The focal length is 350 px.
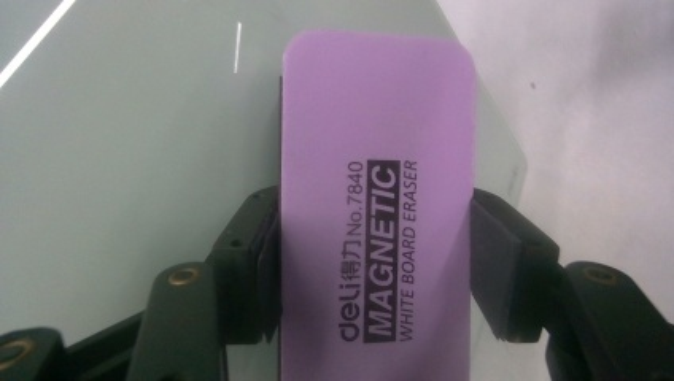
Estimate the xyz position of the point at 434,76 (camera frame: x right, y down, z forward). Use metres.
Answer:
(0.024, -0.028, 0.084)

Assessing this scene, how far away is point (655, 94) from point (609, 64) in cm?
3.8

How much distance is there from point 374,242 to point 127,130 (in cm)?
7.8

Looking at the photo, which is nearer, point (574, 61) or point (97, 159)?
point (97, 159)

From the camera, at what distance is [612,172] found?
21.6 centimetres

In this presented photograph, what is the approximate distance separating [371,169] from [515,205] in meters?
0.182

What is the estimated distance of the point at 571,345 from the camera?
6.1cm

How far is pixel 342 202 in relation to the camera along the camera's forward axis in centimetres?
7.9

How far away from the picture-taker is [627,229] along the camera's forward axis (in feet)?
0.652

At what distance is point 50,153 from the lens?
8.9cm

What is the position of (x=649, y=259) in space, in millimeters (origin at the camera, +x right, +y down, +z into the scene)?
(172, 38, 189)

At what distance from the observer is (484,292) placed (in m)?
0.079

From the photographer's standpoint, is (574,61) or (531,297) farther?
(574,61)

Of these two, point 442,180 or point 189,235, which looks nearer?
point 442,180

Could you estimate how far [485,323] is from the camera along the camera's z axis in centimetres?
20.1

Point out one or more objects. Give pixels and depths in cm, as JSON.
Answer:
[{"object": "eraser", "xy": [379, 183], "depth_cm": 8.0}]

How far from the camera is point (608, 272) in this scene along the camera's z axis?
0.215 ft
